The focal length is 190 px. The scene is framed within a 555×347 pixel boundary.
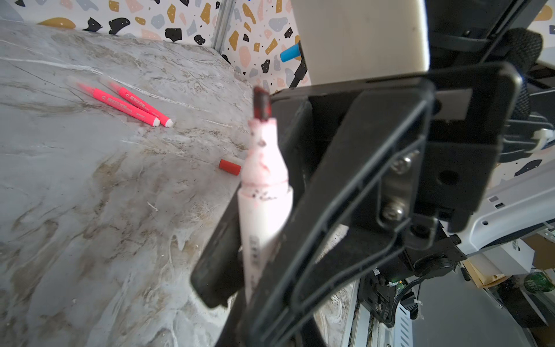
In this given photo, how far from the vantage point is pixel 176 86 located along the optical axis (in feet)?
1.454

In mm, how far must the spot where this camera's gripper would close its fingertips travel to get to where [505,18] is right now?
179

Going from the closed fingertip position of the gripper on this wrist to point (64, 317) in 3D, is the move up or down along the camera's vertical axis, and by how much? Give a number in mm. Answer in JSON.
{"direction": "down", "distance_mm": 60}

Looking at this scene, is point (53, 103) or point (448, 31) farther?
point (53, 103)

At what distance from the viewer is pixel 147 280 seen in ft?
0.689

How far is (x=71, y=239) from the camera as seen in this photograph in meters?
0.198

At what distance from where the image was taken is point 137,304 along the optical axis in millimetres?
195

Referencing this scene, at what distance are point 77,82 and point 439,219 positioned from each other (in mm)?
480

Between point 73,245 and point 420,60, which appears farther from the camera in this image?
point 73,245

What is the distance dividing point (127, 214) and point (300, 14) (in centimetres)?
26.7

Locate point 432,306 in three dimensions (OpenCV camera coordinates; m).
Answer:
(0.342, 0.254, 0.421)

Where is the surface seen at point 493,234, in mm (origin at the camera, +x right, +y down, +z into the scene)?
(297, 68, 264)

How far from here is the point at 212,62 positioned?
1.999ft

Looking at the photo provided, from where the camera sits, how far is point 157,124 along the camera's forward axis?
0.340 meters

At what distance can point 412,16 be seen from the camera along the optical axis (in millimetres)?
68

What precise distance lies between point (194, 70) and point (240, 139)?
25.2cm

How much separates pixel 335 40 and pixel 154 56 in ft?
1.782

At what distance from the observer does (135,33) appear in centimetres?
50.7

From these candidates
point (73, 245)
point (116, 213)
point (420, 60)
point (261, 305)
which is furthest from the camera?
point (116, 213)

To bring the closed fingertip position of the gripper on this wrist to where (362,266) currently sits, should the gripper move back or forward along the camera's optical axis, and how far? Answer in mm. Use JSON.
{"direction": "back", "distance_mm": 19}

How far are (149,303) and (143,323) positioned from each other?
0.053 ft

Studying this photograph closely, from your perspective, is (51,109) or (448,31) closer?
(448,31)

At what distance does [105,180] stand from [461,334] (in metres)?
0.706

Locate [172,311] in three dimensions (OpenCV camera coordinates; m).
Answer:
(-0.107, 0.129, 0.205)

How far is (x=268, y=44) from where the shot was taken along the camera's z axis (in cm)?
64.5

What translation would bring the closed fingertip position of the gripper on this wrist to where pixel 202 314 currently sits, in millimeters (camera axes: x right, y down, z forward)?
(-80, 88, 120)

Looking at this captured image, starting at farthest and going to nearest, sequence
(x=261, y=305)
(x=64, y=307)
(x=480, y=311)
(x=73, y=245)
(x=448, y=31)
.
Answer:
(x=480, y=311)
(x=73, y=245)
(x=64, y=307)
(x=448, y=31)
(x=261, y=305)
